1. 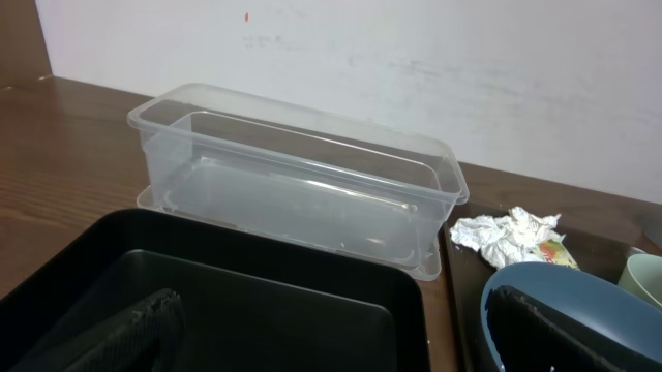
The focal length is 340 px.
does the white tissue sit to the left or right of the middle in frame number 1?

Right

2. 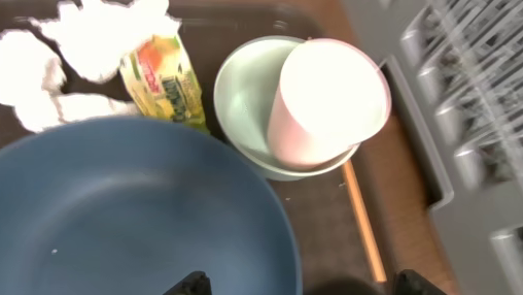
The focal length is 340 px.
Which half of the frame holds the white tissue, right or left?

Left

